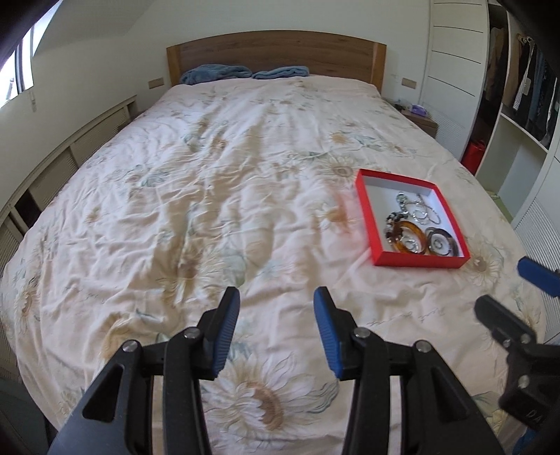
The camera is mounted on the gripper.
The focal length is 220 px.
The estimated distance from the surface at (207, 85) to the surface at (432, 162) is 137.3 cm.
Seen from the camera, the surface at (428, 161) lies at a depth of 52.2 cm.
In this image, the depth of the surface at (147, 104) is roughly 154.1 cm.
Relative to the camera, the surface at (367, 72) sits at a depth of 132.1 cm.
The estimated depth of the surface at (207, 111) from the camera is 82.1 cm.
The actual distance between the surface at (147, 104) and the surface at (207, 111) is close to 141.0 cm.
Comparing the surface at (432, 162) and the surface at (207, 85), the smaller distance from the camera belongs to the surface at (432, 162).
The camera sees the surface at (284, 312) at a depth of 25.3 cm.
